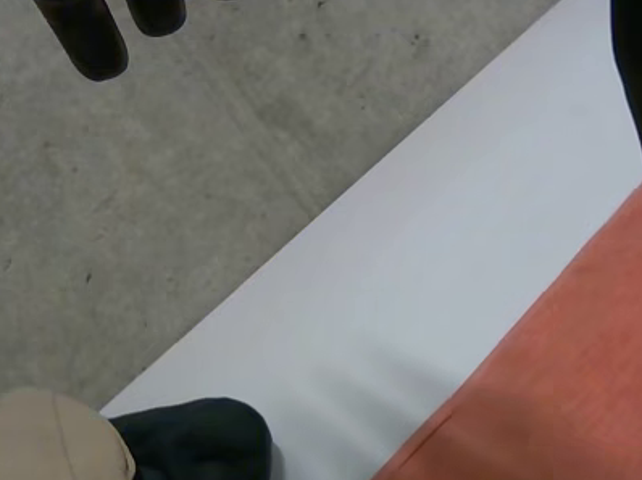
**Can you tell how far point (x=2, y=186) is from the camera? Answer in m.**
0.547

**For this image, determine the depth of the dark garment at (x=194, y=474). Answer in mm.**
304

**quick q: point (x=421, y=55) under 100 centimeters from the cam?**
Yes

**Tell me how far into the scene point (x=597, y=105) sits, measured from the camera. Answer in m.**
0.443

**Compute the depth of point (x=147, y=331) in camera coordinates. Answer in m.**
0.607

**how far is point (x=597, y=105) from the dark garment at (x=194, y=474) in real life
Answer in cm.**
35.9

